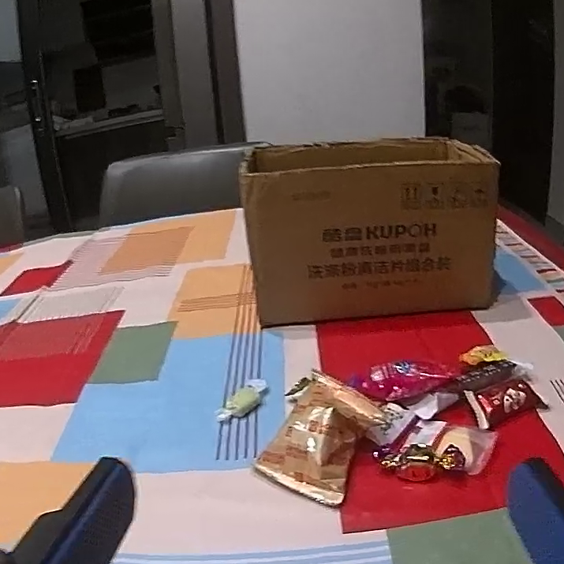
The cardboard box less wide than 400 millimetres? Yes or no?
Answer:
yes
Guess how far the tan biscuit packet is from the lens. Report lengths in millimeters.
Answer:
It's roughly 292 millimetres from the lens.
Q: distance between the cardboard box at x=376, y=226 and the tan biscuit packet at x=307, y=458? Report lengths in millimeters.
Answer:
It comes to 221 millimetres.
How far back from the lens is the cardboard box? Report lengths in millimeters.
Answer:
Its depth is about 421 millimetres.
